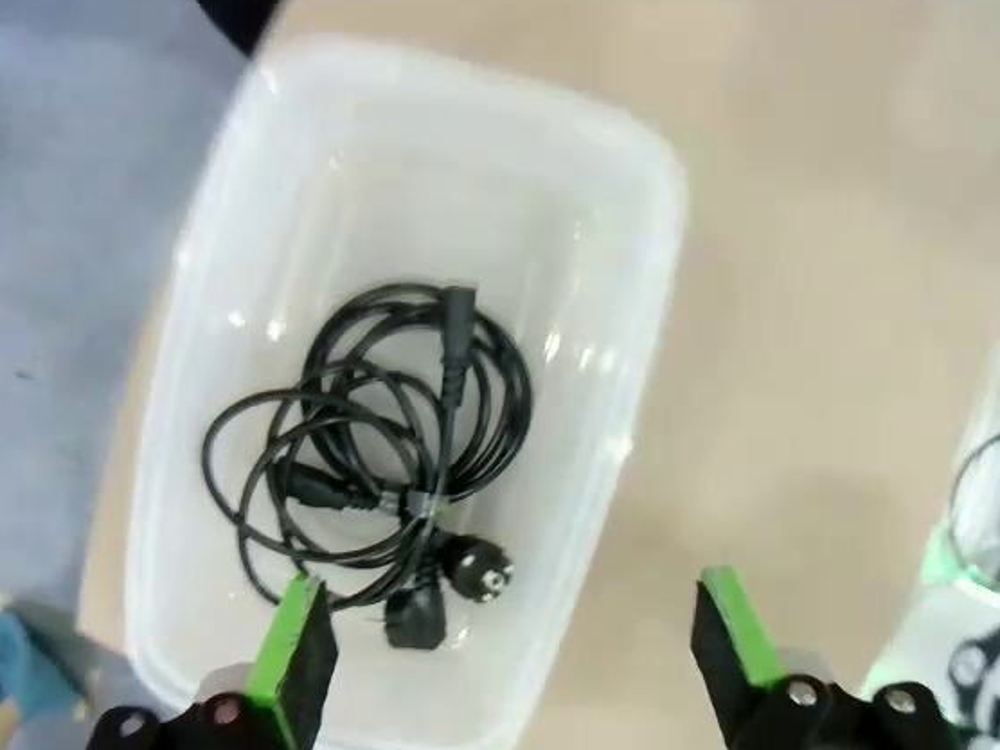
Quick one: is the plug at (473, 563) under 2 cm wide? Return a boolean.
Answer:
false
